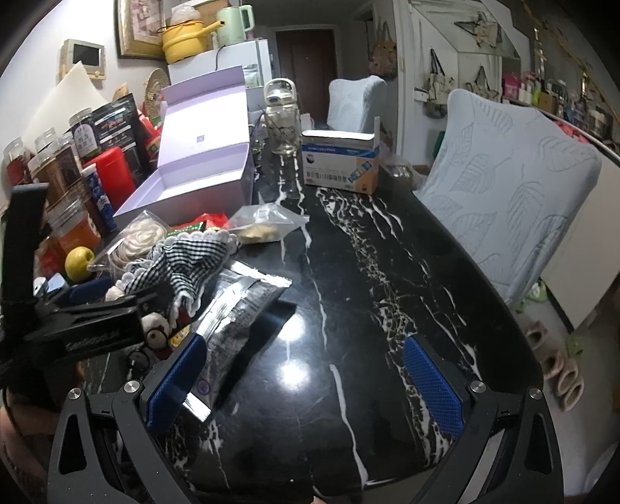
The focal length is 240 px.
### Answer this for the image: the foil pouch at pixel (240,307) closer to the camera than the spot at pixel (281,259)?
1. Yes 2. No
1

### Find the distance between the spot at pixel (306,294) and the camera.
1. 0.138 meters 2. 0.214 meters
2

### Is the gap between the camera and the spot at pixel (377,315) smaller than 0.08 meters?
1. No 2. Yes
1

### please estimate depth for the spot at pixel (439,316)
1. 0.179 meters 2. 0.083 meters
1

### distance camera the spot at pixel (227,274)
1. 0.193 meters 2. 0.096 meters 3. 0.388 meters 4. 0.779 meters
1

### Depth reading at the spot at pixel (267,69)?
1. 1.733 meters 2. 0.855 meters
2

